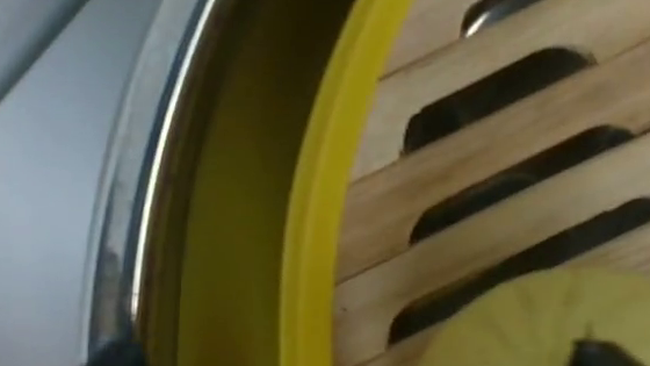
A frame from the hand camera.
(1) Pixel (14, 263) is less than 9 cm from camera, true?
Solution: no
